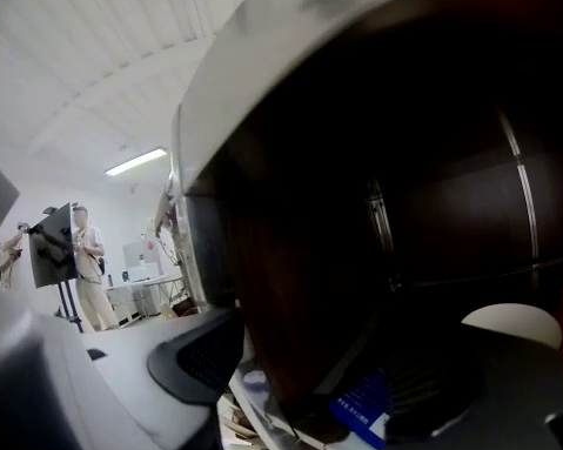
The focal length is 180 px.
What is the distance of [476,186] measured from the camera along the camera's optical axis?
9.23 inches

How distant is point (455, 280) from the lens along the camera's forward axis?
0.274 m

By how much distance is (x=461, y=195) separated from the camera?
0.264m

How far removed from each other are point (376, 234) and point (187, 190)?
1.366 feet

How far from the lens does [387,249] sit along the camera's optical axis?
1.285 ft

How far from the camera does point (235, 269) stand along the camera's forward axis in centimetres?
11.0

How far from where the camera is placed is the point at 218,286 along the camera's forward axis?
101mm

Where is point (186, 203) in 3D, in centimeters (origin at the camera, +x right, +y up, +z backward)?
(-5.4, 1.2, -9.7)

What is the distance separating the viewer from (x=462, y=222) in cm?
26.2

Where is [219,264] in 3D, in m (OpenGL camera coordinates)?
(-0.037, -0.024, -0.105)

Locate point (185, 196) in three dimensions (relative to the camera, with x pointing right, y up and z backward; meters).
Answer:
(-0.055, 0.015, -0.096)

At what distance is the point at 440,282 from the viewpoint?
302 millimetres

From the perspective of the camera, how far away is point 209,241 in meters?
0.104
